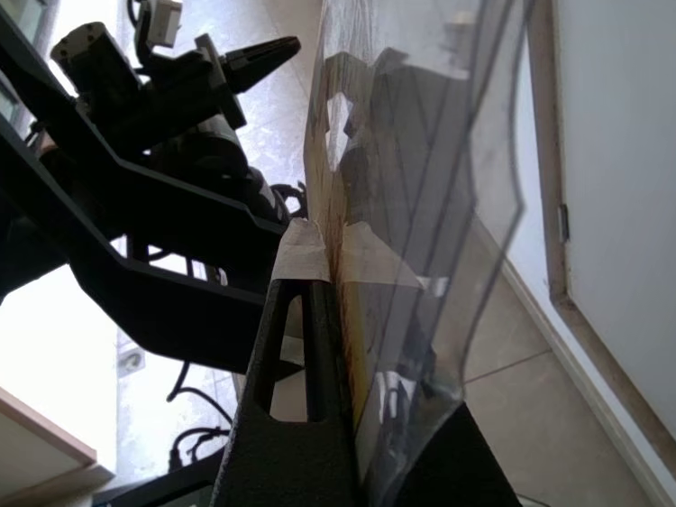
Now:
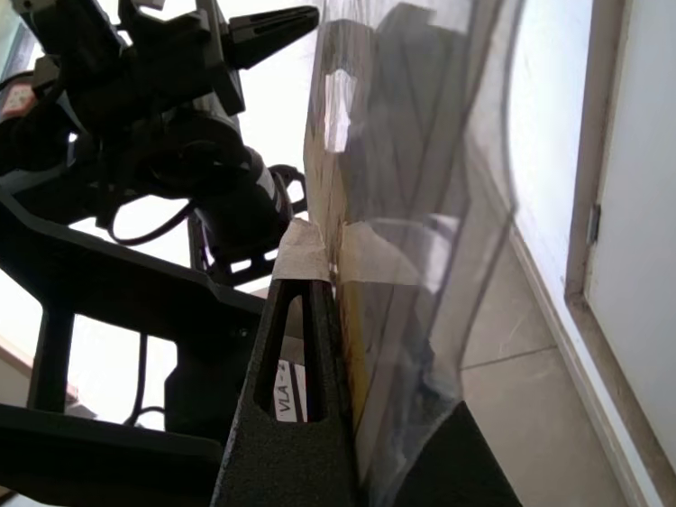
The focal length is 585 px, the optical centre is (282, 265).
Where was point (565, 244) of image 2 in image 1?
[542, 247]
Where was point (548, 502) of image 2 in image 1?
[564, 492]
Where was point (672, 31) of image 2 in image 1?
[594, 35]
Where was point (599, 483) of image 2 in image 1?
[612, 473]
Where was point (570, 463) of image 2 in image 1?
[581, 457]
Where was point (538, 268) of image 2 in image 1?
[520, 276]
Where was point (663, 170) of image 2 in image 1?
[611, 155]
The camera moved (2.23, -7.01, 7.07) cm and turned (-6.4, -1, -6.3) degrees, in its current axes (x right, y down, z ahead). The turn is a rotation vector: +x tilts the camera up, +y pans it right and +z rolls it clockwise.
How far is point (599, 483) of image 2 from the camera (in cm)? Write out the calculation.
Same point in image 1: (612, 473)
Lens distortion: small
With the camera's turn undone = (612, 473) rotated by (6.4, 1, 6.3) degrees = (593, 438)
Parallax in y = 438 − 483 = -45 px
Pixels from centre = 438 − 265 = 173 px
Depth = (focal length × move down − pixels from centre × move ahead) / parallax = (585 × (-7.01) − 173 × 7.07) / (-45) = (-4100.85 − 1223.11) / (-45) = -5323.96 / (-45) = 118.3 cm
